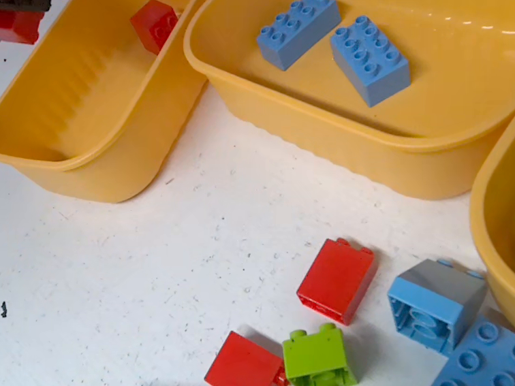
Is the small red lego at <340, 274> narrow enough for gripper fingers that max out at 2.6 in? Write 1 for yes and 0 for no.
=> 1
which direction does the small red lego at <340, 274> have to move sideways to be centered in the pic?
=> Left.
